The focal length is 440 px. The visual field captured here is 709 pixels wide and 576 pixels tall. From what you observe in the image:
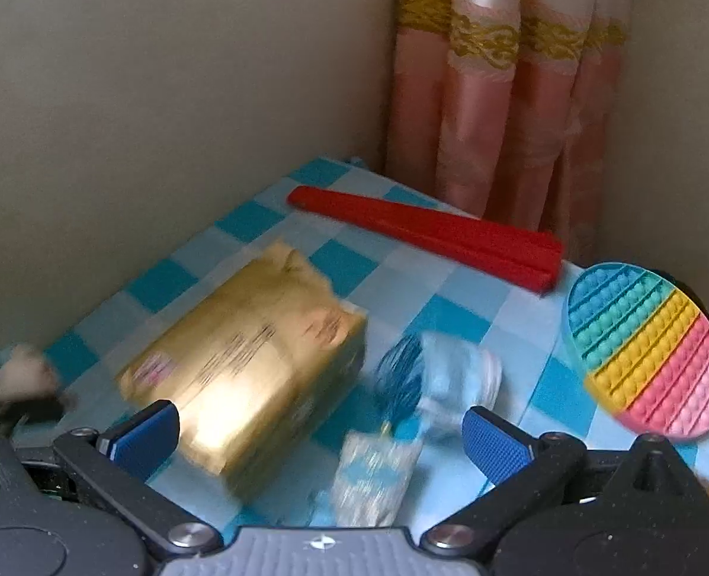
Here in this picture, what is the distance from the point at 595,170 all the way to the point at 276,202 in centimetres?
77.4

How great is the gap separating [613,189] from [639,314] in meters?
0.72

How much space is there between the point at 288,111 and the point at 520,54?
0.949ft

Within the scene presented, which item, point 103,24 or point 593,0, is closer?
point 103,24

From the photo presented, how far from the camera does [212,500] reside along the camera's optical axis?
237 mm

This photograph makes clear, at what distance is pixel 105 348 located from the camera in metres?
0.31

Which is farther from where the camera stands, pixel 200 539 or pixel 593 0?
pixel 593 0

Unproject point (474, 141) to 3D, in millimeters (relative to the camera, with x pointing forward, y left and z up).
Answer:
(470, -138, 166)

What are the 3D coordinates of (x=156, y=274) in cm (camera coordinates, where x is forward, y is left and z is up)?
(37.2, 17.9, 1.4)

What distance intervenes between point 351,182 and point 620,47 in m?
0.67

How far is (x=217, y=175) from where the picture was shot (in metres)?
0.40

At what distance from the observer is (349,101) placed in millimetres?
527

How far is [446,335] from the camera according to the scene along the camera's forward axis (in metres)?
0.34

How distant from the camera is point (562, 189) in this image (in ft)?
2.18

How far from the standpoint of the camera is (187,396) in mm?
221

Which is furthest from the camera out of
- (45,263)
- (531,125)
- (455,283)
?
(531,125)

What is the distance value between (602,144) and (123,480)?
3.458 ft

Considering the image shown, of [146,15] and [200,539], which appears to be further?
[146,15]

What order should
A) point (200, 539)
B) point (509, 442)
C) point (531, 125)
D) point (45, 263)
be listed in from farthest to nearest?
point (531, 125) > point (45, 263) > point (509, 442) > point (200, 539)

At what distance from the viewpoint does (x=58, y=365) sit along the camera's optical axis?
0.969 ft

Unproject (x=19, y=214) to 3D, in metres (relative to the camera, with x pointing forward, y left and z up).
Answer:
(0.243, 0.235, 0.055)

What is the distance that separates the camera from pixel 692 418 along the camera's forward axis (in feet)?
0.91

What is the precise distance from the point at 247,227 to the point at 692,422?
448mm
